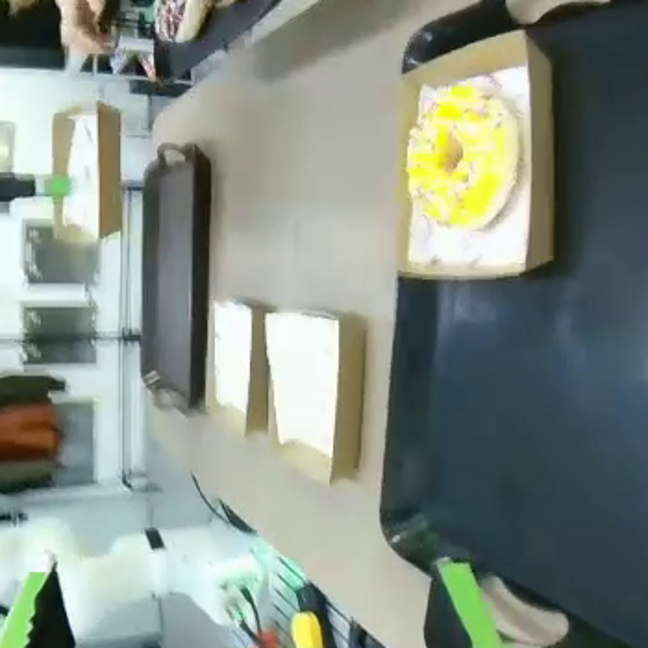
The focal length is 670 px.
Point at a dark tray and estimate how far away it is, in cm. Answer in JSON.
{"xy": [165, 361], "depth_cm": 113.4}
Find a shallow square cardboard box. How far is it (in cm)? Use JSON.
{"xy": [511, 50], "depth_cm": 33.3}
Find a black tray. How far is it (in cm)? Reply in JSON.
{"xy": [576, 398], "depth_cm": 35.4}
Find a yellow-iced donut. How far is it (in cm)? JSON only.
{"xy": [465, 137], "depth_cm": 37.5}
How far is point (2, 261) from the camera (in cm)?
425.2
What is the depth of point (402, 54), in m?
0.487
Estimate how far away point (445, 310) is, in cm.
46.2
